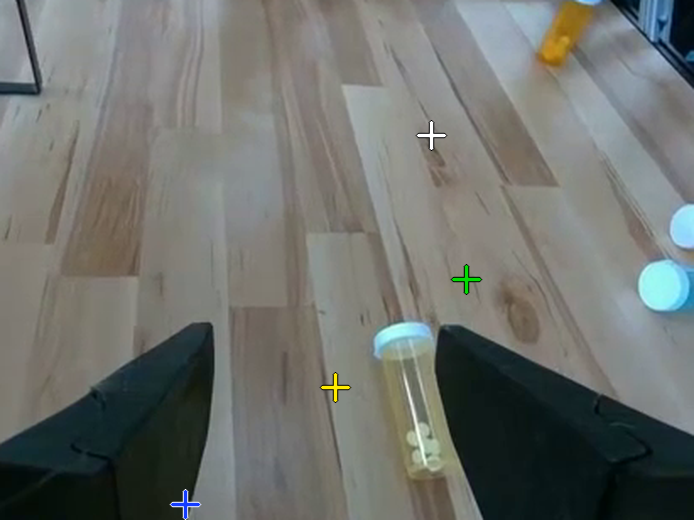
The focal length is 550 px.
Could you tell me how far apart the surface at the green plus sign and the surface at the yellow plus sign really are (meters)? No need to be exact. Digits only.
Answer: 0.10
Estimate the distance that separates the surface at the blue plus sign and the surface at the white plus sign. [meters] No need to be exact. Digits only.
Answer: 0.33
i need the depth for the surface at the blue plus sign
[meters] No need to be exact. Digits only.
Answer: 0.08
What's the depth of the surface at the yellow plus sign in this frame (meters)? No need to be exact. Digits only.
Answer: 0.25
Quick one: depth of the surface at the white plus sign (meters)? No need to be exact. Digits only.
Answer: 0.38
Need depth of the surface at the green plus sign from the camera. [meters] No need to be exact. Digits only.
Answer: 0.31
